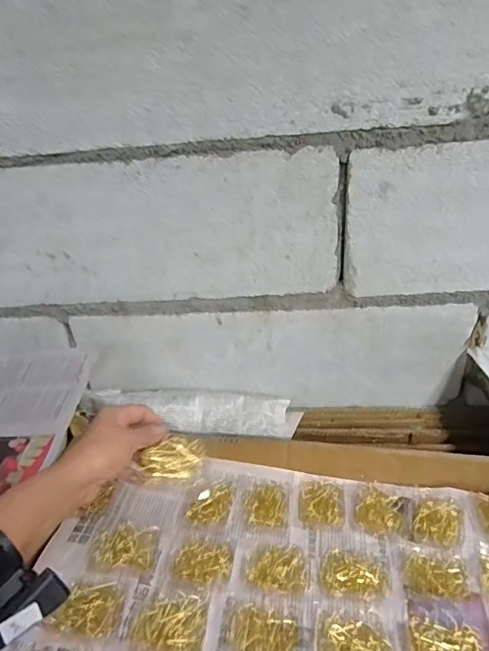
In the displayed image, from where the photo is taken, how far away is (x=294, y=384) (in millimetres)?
743

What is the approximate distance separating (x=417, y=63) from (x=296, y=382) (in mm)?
458

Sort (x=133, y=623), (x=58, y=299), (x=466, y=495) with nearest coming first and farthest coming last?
(x=133, y=623), (x=466, y=495), (x=58, y=299)

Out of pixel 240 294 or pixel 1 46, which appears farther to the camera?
pixel 240 294

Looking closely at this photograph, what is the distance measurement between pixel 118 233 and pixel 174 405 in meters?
0.260

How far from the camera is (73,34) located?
0.487 metres

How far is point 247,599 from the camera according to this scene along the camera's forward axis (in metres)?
0.472

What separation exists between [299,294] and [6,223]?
406mm

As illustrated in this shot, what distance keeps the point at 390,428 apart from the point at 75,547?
1.542 feet

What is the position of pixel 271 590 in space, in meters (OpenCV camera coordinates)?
(0.028, 0.274, 0.475)

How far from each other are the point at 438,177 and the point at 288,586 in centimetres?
49.0

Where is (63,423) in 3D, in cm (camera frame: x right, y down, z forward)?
(-22.0, 11.9, 56.2)

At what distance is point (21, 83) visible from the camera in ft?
1.666

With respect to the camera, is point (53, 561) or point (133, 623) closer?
point (133, 623)

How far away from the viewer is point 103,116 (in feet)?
1.737

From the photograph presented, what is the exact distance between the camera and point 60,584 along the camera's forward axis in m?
0.373

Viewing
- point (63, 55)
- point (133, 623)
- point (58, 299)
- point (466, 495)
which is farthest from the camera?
point (58, 299)

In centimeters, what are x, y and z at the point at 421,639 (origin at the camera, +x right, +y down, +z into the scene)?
(16.6, 29.6, 43.4)

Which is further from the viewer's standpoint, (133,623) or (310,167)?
(310,167)

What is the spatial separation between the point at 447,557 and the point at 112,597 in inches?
13.91

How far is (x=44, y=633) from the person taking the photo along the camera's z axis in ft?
1.448

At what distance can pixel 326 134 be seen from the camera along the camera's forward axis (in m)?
0.532

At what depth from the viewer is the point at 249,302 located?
655 millimetres
